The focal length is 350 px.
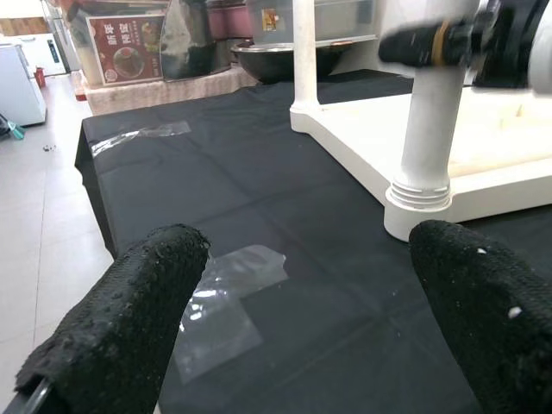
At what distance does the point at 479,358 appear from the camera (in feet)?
0.235

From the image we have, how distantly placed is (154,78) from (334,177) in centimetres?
97.6

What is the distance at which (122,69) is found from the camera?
1.148m

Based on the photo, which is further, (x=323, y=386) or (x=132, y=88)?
(x=132, y=88)

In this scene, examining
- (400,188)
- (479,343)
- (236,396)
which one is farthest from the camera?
(400,188)

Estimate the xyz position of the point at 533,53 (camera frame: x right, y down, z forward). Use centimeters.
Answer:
(14.1, -8.4, 19.4)

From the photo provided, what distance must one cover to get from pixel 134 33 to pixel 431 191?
113.9cm

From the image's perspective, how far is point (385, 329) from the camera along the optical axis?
0.240 m

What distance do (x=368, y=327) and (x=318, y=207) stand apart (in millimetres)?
171

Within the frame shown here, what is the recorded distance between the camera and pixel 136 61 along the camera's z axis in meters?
1.155

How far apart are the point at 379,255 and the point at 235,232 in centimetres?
14.4

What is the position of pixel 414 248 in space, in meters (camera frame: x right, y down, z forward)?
(0.040, 0.013, 0.102)

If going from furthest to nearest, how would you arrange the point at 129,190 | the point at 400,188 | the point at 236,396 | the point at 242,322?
the point at 129,190 > the point at 400,188 > the point at 242,322 > the point at 236,396

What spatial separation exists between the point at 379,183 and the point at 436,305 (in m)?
0.309

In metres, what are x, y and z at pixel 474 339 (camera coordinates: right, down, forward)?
(0.041, 0.028, 0.073)

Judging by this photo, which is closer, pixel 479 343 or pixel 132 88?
pixel 479 343

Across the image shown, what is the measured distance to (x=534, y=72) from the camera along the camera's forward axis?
0.197 metres

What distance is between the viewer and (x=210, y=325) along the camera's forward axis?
0.257m

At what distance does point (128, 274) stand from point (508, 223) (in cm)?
37.0

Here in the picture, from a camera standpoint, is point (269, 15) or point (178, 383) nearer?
point (178, 383)

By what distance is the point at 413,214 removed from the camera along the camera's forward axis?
0.307 m

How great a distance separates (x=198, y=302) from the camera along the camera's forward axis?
278mm

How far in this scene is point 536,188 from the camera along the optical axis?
34.5 centimetres
